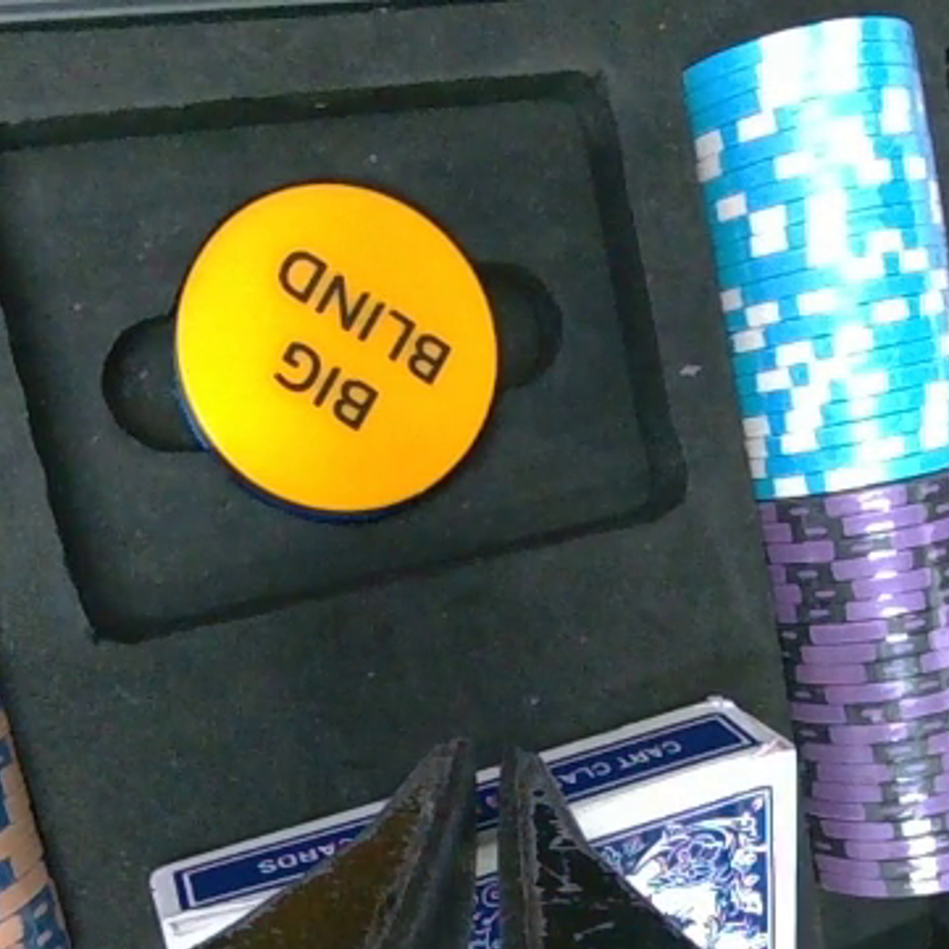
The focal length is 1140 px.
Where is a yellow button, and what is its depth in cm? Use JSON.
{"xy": [329, 327], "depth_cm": 17.0}
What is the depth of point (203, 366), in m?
0.16
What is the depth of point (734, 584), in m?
0.18
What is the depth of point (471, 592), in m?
0.17
